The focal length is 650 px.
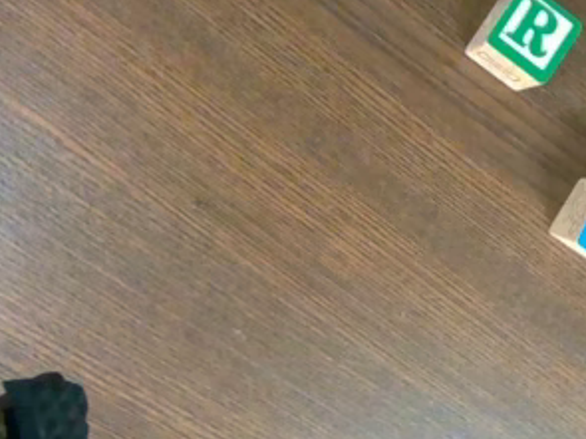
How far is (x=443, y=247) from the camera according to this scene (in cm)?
28.0

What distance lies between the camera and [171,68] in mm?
272

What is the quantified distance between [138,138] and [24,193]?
0.05m

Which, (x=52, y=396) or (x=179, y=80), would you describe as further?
(x=179, y=80)

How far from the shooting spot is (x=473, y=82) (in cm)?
27.1

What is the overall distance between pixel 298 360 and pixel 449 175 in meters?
0.10

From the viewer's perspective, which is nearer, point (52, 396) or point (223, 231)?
point (52, 396)

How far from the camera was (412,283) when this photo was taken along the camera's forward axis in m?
0.28

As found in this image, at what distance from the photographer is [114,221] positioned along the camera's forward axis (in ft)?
0.92

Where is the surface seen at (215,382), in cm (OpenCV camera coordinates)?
(-3.1, 6.9, 28.8)

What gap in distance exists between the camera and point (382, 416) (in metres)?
0.29

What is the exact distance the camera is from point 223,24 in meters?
0.27

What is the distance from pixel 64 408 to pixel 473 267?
0.22 metres

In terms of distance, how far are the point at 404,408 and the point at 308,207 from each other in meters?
0.10

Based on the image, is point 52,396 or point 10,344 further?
point 10,344

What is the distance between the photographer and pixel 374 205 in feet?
0.91

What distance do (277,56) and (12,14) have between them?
0.341ft

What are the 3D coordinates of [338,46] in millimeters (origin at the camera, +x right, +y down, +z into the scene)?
(20, -73, 270)

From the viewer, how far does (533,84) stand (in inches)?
9.69

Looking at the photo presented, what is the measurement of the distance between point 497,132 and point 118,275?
17.2 cm

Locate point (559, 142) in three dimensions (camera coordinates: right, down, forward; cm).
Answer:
(11.9, -3.4, 27.3)
